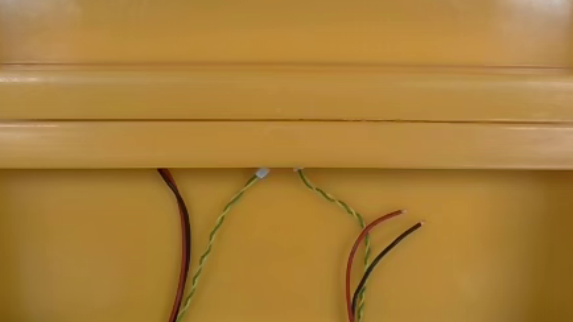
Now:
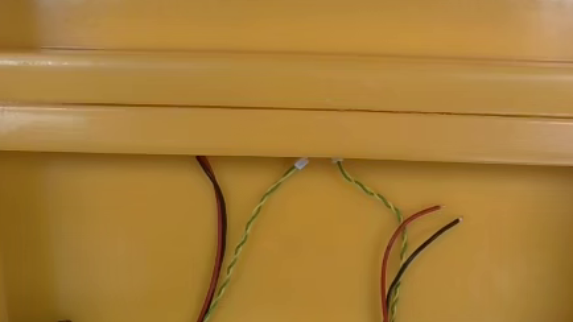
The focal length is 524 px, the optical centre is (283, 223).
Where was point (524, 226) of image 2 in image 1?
[484, 228]
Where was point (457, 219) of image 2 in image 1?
[419, 223]
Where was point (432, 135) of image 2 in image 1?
[383, 142]
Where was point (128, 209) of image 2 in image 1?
[91, 222]
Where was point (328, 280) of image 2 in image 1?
[293, 287]
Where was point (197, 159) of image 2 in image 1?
[159, 171]
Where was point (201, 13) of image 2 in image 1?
[157, 26]
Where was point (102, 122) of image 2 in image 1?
[55, 137]
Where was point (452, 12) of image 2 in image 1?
[405, 21]
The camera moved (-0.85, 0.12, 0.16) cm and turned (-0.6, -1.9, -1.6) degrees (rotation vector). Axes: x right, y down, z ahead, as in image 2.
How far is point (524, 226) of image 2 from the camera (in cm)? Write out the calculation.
Match in image 1: (484, 228)
Lens distortion: small
Without the rotation = (484, 228) rotated by (0.6, 1.9, 1.6) degrees = (504, 228)
Disparity in x = 504 - 524 = -20 px
Pixels from centre = 504 - 283 = 221 px
Depth = (focal length * move right - pixels from centre * move ahead) / disparity = (524 * (-0.85) - 221 * 0.16) / (-20) = (-445.4 - 35.36) / (-20) = -480.76 / (-20) = 24.0 cm
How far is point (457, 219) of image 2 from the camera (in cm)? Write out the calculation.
Match in image 1: (419, 223)
Lens distortion: small
Without the rotation = (419, 223) rotated by (0.6, 1.9, 1.6) degrees = (438, 222)
Disparity in x = 438 - 457 = -19 px
Pixels from centre = 438 - 283 = 155 px
Depth = (focal length * move right - pixels from centre * move ahead) / disparity = (524 * (-0.85) - 155 * 0.16) / (-19) = (-445.4 - 24.8) / (-19) = -470.2 / (-19) = 24.7 cm
